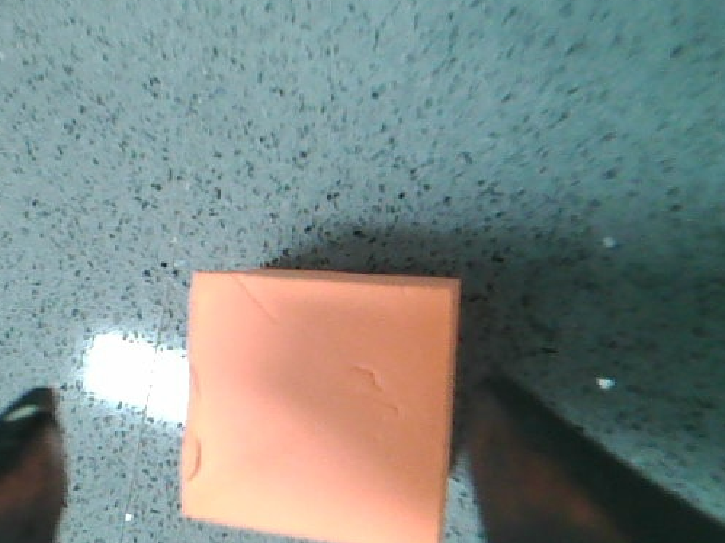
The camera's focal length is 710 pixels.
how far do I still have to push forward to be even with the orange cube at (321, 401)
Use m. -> approx. 0.041 metres
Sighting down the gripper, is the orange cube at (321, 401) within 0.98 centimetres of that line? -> no
